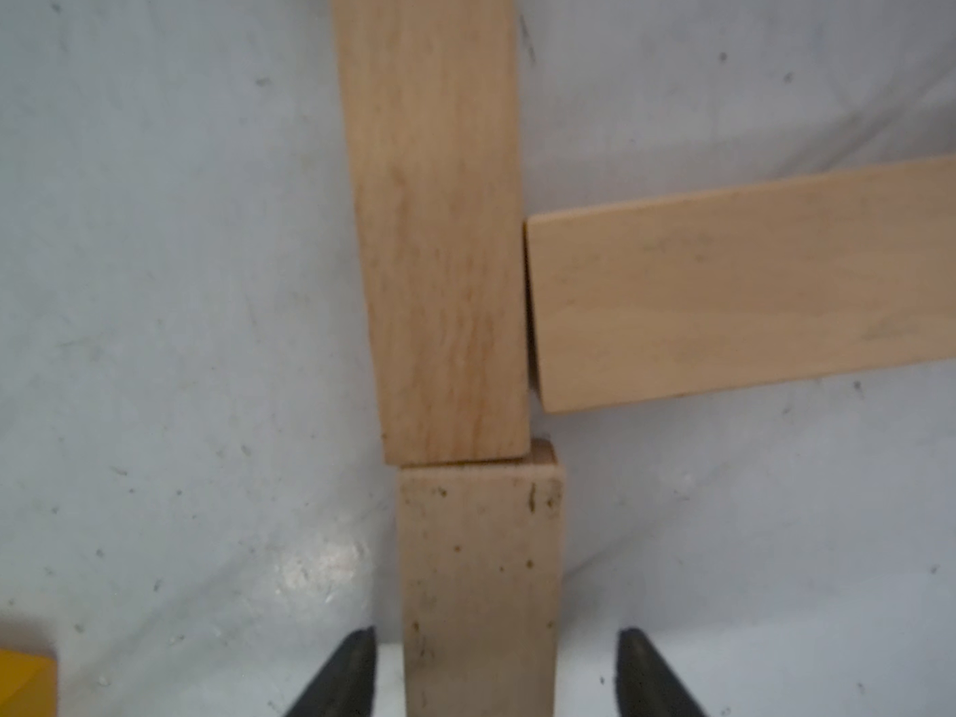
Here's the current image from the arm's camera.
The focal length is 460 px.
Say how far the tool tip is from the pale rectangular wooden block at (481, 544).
~0.030m

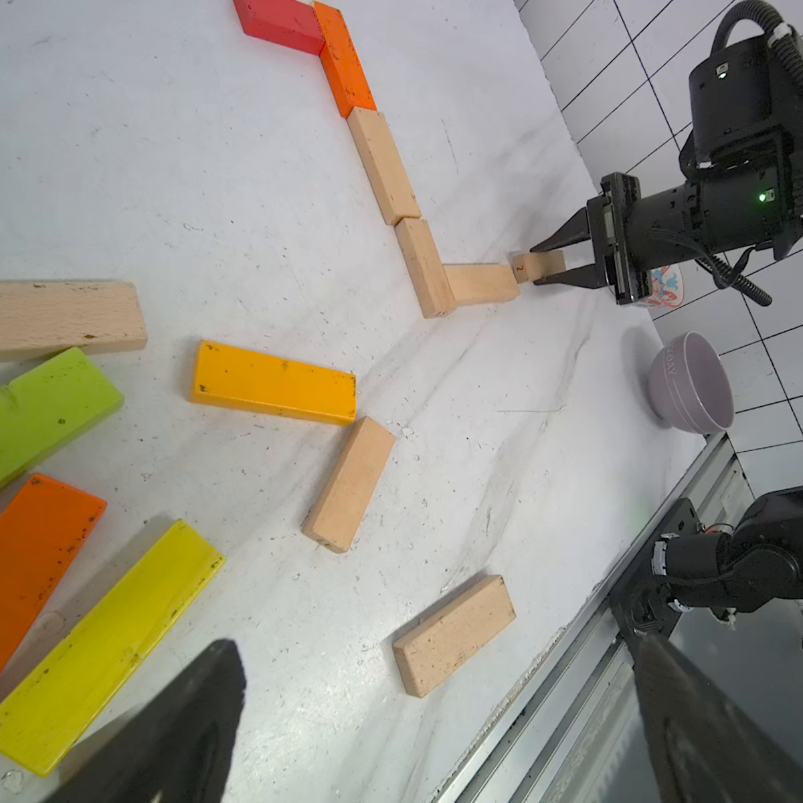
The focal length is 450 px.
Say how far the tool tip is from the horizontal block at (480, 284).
~0.333m

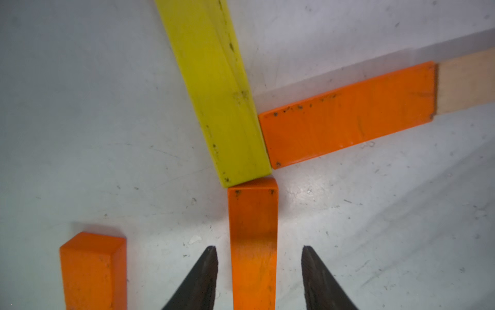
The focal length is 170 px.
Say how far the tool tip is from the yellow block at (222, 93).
~0.080m

